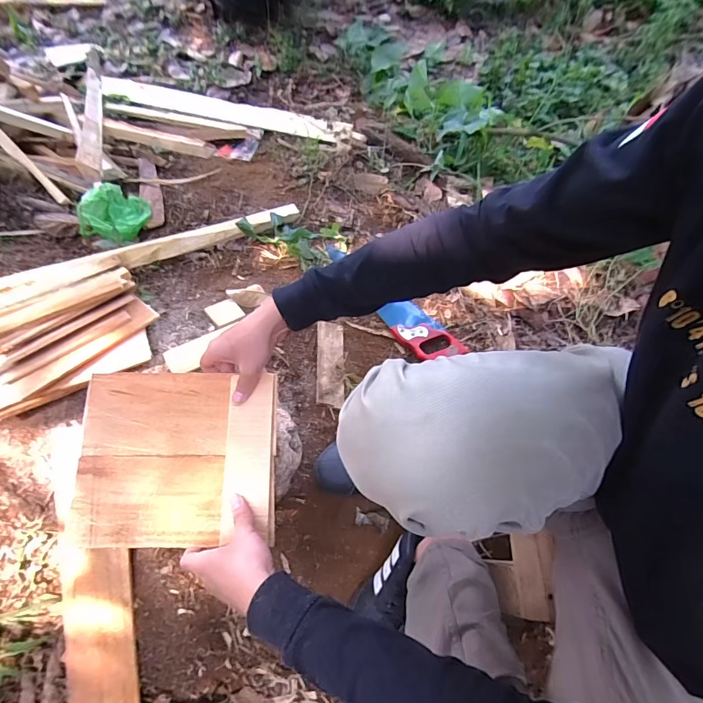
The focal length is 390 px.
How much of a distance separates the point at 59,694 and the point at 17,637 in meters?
0.12

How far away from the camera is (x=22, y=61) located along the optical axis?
1.58 meters

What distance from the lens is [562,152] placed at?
47.83 inches

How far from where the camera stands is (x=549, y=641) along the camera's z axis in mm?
613

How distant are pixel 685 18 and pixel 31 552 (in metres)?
2.73

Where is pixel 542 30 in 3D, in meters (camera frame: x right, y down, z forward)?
(0.794, -1.346, 1.738)

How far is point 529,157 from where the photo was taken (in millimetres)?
1202

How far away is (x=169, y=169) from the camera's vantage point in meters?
1.13

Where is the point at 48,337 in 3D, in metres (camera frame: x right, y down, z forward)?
(-0.507, -0.022, 0.626)

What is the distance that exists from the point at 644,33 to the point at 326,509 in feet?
6.84

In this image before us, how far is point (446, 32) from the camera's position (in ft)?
5.70

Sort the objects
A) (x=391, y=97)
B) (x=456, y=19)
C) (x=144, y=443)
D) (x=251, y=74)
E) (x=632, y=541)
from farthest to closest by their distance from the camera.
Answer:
(x=456, y=19) > (x=251, y=74) > (x=391, y=97) > (x=144, y=443) > (x=632, y=541)

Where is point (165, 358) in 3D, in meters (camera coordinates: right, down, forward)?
(-0.333, 0.013, 0.678)

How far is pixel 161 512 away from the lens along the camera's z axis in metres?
0.45

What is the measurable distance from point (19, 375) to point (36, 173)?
0.67m

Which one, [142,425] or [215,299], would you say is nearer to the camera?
[142,425]

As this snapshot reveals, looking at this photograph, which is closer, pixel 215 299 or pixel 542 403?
pixel 542 403

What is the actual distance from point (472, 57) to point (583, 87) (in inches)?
18.07

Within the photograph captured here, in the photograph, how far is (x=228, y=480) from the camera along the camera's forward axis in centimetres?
46.2

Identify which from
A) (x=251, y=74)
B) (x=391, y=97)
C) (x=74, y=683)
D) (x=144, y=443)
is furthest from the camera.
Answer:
(x=251, y=74)

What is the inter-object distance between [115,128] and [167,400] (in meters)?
0.91

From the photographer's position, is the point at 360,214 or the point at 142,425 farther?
the point at 360,214

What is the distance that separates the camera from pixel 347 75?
5.197ft
